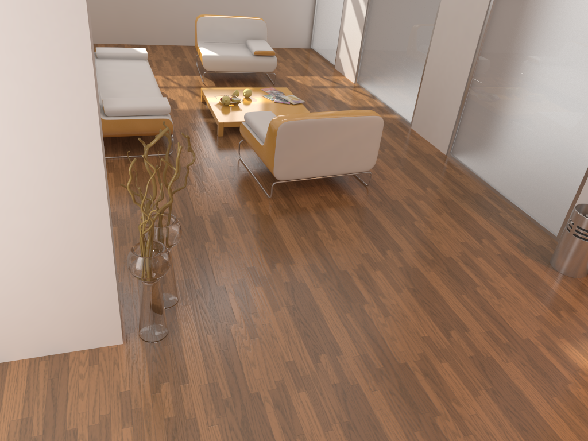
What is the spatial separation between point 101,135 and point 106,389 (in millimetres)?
1155

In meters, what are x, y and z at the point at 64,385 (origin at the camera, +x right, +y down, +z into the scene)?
(-1.05, 0.76, 2.34)

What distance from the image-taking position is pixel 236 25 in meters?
6.52

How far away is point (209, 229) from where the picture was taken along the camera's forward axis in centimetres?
354

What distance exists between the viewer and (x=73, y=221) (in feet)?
7.02

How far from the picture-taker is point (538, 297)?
326cm

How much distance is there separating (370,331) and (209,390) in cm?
95

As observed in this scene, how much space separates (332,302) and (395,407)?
76 cm

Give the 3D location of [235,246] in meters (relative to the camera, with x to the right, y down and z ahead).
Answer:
(-0.39, 0.17, 3.40)

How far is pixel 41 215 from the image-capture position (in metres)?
2.08

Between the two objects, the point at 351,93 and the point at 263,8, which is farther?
the point at 263,8

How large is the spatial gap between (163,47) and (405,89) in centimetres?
374

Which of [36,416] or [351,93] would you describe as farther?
[351,93]

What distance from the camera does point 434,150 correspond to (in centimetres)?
516

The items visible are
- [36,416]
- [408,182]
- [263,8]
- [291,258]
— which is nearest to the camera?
[36,416]

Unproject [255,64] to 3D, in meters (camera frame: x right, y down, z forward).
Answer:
(-0.47, -1.90, 6.20)

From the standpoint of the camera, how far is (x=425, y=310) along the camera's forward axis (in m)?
3.03

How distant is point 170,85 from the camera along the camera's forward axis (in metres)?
6.02

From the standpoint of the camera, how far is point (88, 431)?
215 centimetres

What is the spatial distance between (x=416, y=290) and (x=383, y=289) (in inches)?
8.3

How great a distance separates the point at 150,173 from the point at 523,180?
3.15 metres

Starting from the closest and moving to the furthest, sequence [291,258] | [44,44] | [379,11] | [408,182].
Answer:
1. [44,44]
2. [291,258]
3. [408,182]
4. [379,11]
